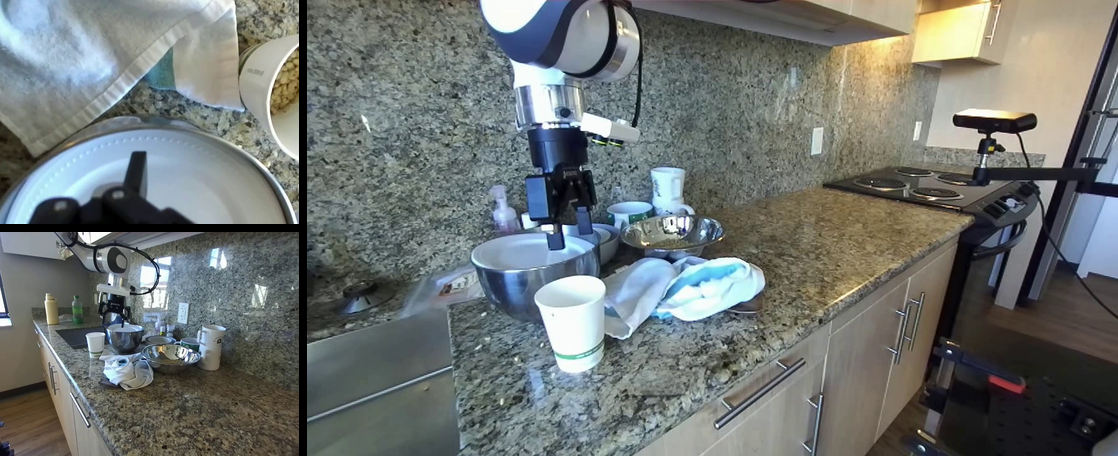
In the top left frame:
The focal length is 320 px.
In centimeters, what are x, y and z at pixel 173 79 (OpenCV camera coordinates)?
(2.1, -2.8, 28.0)

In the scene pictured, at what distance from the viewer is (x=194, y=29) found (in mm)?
272

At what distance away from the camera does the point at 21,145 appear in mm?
299

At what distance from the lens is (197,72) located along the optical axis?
0.281 meters

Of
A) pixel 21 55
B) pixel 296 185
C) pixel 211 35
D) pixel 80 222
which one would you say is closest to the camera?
pixel 80 222

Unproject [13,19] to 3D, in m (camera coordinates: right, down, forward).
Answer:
(-0.097, -0.066, 0.241)

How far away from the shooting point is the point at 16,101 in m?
0.281

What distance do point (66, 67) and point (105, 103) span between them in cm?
4.7

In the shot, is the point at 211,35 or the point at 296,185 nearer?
the point at 211,35

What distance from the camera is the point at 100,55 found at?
0.273 metres

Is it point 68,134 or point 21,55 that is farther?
point 68,134

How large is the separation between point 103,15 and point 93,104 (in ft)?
0.254

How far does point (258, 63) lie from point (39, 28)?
0.167 m

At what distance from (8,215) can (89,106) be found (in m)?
0.126

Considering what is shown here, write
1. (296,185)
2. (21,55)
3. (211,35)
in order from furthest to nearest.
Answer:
1. (296,185)
2. (211,35)
3. (21,55)

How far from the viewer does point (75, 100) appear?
290 mm

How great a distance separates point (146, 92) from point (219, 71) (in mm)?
68

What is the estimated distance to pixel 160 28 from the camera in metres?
0.267

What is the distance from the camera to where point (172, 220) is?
0.093 metres

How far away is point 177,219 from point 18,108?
0.750ft

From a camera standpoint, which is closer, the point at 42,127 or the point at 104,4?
the point at 104,4

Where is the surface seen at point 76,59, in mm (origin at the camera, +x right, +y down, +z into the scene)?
(-58, -42, 265)

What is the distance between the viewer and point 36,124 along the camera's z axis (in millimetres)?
290
